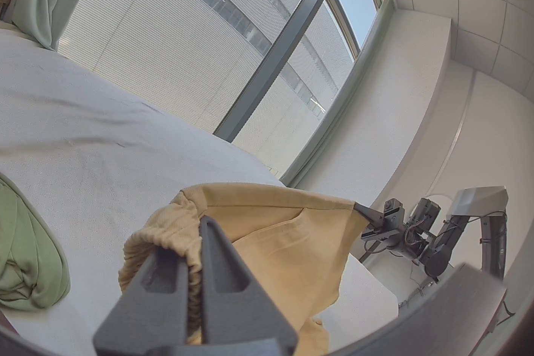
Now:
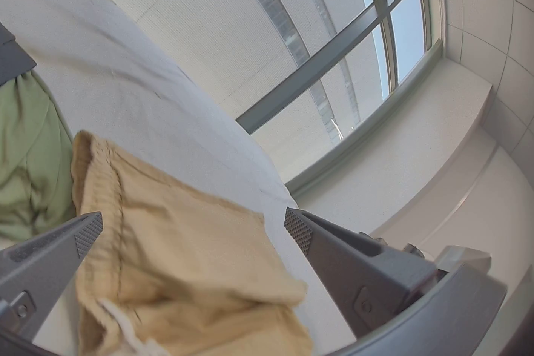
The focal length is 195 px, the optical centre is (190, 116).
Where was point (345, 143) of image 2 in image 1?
[329, 116]
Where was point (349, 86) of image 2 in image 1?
[318, 62]
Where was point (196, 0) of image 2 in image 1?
[145, 29]
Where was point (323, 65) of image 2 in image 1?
[286, 49]
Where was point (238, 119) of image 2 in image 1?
[217, 129]
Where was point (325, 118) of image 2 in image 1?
[304, 98]
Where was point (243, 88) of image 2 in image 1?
[215, 96]
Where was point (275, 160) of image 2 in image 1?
[268, 153]
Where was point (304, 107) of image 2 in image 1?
[281, 93]
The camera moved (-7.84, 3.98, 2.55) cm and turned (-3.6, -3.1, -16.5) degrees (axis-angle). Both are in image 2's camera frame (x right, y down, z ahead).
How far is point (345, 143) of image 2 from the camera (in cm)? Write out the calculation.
Same point in image 1: (329, 116)
Lens distortion: too large to triangulate
Depth by eye ≈ 160.5 cm
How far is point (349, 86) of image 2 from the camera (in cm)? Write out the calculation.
Same point in image 1: (318, 62)
Lens distortion: too large to triangulate
Depth by eye ≈ 141.4 cm
